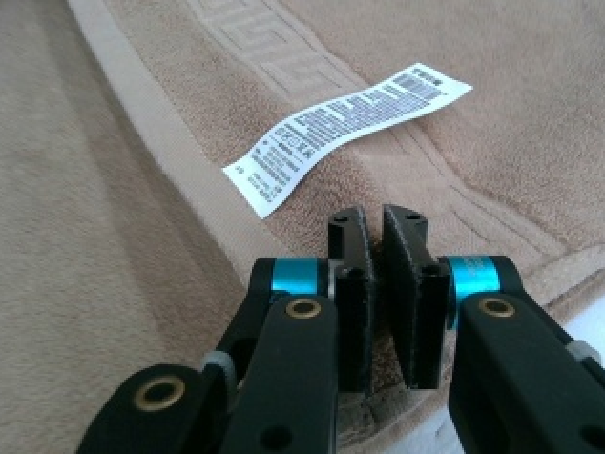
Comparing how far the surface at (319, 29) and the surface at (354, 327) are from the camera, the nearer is the surface at (354, 327).
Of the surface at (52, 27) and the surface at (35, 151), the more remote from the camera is the surface at (52, 27).
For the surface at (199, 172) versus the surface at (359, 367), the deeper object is the surface at (199, 172).
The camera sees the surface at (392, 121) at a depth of eighteen centimetres.
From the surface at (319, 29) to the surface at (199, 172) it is twelve centimetres.
